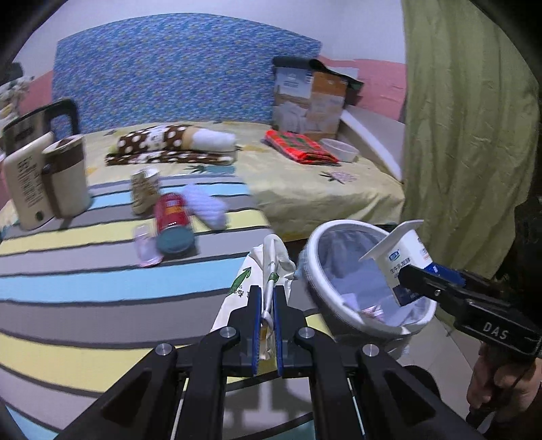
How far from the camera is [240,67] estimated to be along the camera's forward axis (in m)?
1.030

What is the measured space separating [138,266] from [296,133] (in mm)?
1117

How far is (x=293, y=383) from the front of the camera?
151 millimetres

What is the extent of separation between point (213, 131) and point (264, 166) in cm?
22.6

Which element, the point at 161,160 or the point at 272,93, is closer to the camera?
the point at 161,160

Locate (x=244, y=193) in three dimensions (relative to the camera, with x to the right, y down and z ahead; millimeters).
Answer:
(-47, -85, 394)

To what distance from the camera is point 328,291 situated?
23.5 centimetres

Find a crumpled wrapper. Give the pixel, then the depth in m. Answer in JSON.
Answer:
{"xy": [268, 267], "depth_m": 0.128}

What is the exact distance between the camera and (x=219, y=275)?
23.5 centimetres

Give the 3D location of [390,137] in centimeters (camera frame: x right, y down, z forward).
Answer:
(67.6, -55.7, 91.9)

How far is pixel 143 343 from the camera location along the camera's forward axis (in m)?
0.150

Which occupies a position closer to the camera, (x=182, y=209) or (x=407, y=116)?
(x=182, y=209)

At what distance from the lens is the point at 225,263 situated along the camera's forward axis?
0.251 meters

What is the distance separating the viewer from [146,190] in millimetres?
270

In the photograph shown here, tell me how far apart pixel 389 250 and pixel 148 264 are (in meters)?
0.259

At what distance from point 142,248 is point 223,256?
10.4 centimetres

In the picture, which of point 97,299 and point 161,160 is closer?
point 97,299

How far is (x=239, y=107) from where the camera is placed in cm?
123.4
